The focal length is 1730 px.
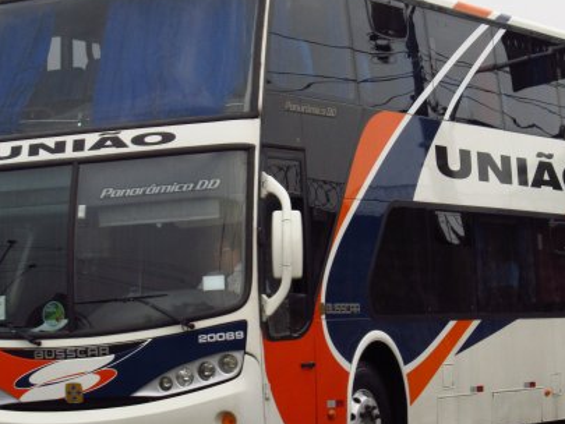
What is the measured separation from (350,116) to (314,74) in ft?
2.01

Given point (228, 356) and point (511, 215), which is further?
point (511, 215)

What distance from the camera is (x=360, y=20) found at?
1455cm

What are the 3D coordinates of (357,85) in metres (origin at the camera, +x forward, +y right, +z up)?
(14.30, 0.62, 1.04)

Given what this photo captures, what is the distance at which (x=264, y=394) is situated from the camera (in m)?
12.4

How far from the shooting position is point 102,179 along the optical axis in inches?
506

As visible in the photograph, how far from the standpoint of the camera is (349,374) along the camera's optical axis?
535 inches

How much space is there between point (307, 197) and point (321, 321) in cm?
96

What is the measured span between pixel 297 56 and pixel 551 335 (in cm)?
524

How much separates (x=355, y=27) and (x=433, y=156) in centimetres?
156

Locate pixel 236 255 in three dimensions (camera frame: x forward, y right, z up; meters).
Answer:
(12.44, -0.33, -0.32)

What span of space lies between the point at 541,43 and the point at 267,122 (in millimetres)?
6129

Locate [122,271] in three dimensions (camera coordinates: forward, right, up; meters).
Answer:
(12.61, -1.17, -0.43)

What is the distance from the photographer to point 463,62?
53.4ft

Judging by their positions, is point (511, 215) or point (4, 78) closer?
point (4, 78)

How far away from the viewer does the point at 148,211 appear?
12.7 metres

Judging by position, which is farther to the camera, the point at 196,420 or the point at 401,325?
the point at 401,325

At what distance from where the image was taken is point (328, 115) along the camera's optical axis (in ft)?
45.0

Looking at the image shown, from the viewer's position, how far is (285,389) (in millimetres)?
12719

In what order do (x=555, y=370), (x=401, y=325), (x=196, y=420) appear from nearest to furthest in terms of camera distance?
1. (x=196, y=420)
2. (x=401, y=325)
3. (x=555, y=370)

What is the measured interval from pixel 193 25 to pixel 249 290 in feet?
7.05

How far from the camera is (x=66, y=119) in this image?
1318 cm

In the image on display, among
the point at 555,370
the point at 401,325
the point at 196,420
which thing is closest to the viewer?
the point at 196,420
